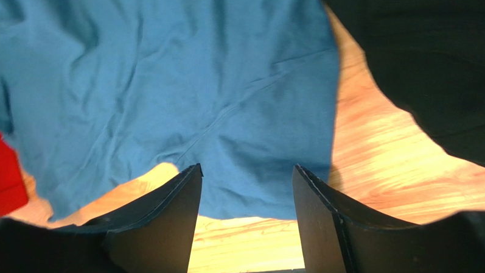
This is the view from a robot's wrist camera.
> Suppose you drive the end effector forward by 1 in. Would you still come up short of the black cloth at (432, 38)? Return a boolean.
true
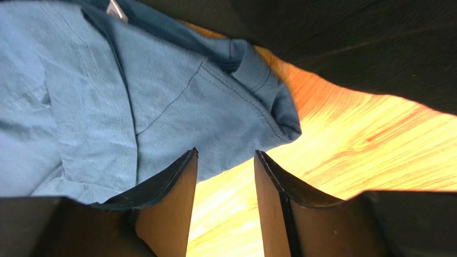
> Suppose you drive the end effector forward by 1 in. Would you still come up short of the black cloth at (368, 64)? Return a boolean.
false
